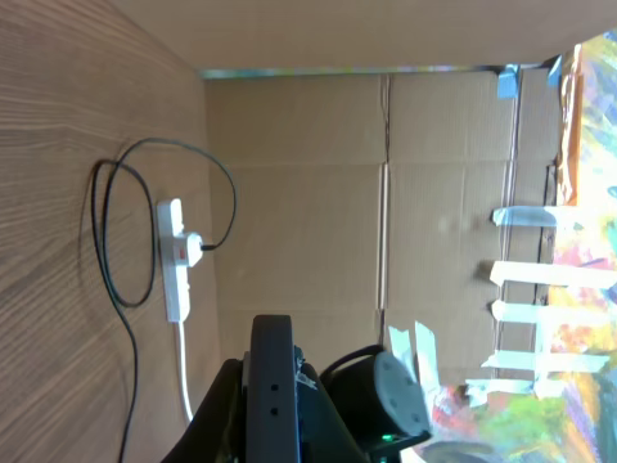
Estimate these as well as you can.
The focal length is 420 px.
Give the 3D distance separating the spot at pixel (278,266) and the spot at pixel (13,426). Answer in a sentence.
Measured point to point, the spot at pixel (278,266) and the spot at pixel (13,426) are 78.7 centimeters apart.
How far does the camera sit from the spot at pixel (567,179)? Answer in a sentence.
The range from the camera to the spot at pixel (567,179) is 104.5 centimeters.
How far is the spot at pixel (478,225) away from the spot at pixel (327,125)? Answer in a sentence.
From the spot at pixel (478,225) to the spot at pixel (327,125) it is 44.9 centimeters.
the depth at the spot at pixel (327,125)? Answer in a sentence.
In this image, the depth of the spot at pixel (327,125) is roughly 100.5 centimeters.
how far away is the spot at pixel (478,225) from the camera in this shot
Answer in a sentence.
The camera is separated from the spot at pixel (478,225) by 106.6 centimeters.
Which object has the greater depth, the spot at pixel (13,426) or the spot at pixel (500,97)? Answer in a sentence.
Of the spot at pixel (13,426) and the spot at pixel (500,97), the one sitting further away is the spot at pixel (500,97).
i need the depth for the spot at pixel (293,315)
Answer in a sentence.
The spot at pixel (293,315) appears at a camera distance of 110.3 centimeters.
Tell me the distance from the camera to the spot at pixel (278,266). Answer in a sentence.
The range from the camera to the spot at pixel (278,266) is 107.3 centimeters.
